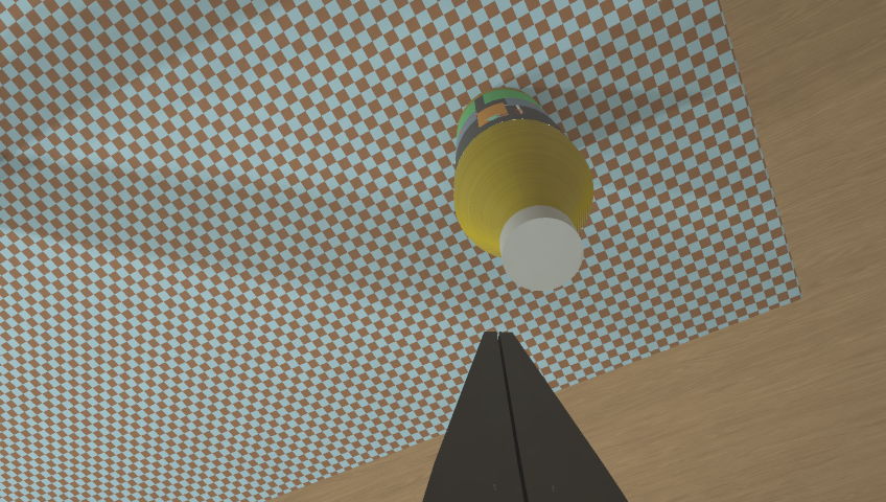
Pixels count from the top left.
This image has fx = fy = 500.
- How far is the bottle at (x=521, y=187) beyond where the jaws currently end, along the gripper axis? A rough figure will do.
- 64 mm
- pointing at the bottle at (x=521, y=187): required horizontal and vertical move
A rough figure will do.
- Right 14 mm, up 34 mm
- how far should the hand go to the side and up or down to be in front of the point at (x=101, y=60)
A rough figure will do.
- Left 274 mm, up 67 mm
- Does the end effector need a leftward or rightward shift to align with the point at (x=320, y=289)?
- Left
- The point at (x=296, y=390) sideways from the fingers: how far? A rough figure will do.
- Left 166 mm
